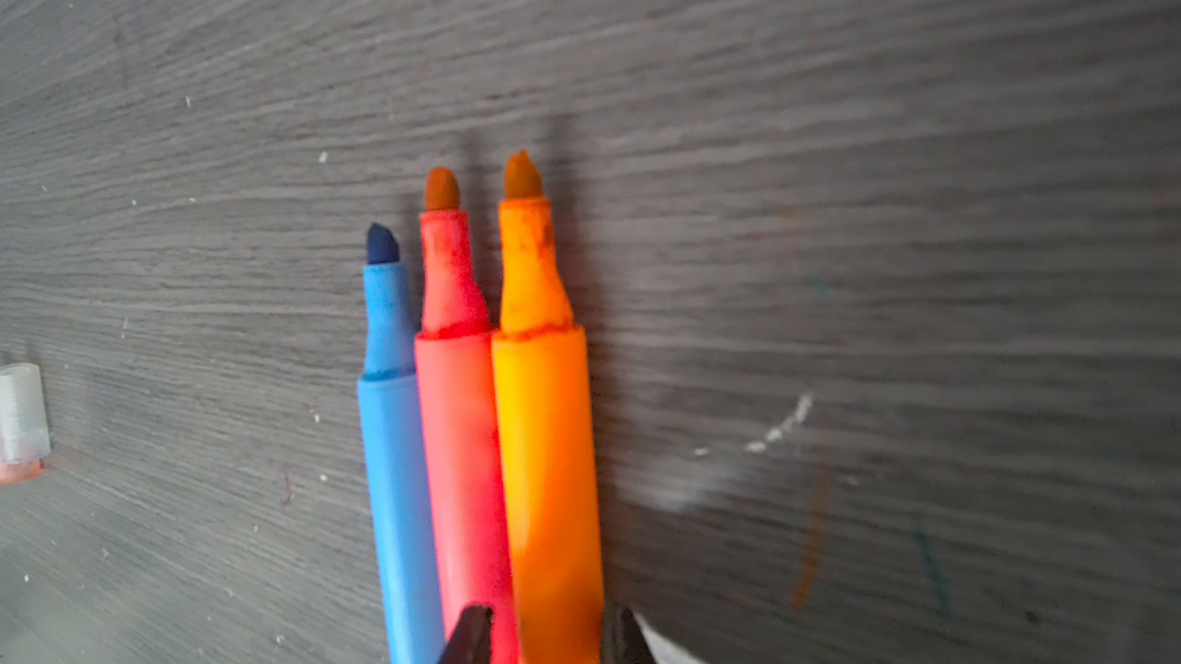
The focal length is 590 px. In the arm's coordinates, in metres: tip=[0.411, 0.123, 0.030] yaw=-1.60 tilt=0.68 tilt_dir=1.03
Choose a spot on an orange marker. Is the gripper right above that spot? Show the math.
Orange marker: at (548, 469)
Going straight down, the gripper lands at: (544, 634)
Error right in the picture ~ 0.001 m
Error up in the picture ~ 0.026 m
Picture right, in the arm's axes = (cos(yaw), sin(yaw)) = (cos(-1.60), sin(-1.60)) = (-0.029, -1.000)
Picture up, in the arm's axes = (-sin(yaw), cos(yaw)) = (1.000, -0.029)
Move = error right * picture right + error up * picture up = 0.001 * (-0.029, -1.000) + 0.026 * (1.000, -0.029) = (0.026, -0.002) m
Goal = tip + move = (0.411, 0.123) + (0.026, -0.002) = (0.437, 0.121) m
Length of the move = sqrt(0.026**2 + (-0.002)**2) = 0.026 m
Lined up (within 0.02 m)? 0.026 >= 0.02, so no
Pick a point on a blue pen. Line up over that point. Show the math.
Blue pen: at (390, 410)
Going straight down, the gripper lands at: (544, 634)
Error right in the picture ~ -0.033 m
Error up in the picture ~ 0.029 m
Picture right, in the arm's axes = (cos(yaw), sin(yaw)) = (cos(-1.60), sin(-1.60)) = (-0.029, -1.000)
Picture up, in the arm's axes = (-sin(yaw), cos(yaw)) = (1.000, -0.029)
Move = error right * picture right + error up * picture up = -0.033 * (-0.029, -1.000) + 0.029 * (1.000, -0.029) = (0.030, 0.032) m
Goal = tip + move = (0.411, 0.123) + (0.030, 0.032) = (0.441, 0.155) m
Length of the move = sqrt(0.030**2 + 0.032**2) = 0.044 m
Already lined up (within 0.02 m)? 0.044 >= 0.02, so no
